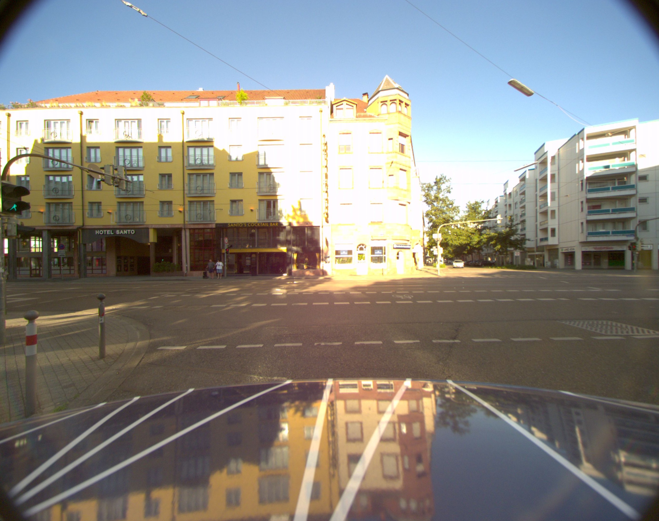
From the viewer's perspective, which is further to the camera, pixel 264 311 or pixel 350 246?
pixel 350 246

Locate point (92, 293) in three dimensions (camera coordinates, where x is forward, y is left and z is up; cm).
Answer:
(1241, 1279, -161)

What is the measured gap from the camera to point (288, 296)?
10201mm

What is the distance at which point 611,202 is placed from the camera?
29942mm

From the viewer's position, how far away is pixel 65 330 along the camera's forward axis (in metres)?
5.68

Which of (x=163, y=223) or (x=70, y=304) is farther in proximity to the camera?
(x=163, y=223)

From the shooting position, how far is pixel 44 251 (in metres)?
25.9

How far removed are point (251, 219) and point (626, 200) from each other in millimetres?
45963

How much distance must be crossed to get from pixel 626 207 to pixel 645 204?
287cm

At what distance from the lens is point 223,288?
13.8 m

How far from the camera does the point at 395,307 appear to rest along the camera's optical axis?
7726 mm

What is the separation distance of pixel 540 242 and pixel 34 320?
5436 centimetres

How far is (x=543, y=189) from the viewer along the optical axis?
37636mm

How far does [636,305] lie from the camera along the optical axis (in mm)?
7435

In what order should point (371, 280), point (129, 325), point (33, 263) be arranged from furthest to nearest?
1. point (33, 263)
2. point (371, 280)
3. point (129, 325)

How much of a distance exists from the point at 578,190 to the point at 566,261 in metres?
10.5

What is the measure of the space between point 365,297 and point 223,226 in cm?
1861

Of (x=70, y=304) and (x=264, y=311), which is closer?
(x=264, y=311)

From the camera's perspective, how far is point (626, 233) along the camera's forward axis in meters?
28.4

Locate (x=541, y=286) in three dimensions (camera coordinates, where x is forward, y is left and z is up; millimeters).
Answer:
(12917, -11764, -1312)

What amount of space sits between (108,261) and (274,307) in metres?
29.2

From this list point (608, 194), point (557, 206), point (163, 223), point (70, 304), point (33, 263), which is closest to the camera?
point (70, 304)

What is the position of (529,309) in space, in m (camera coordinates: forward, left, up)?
(7.04, -6.06, -1.41)
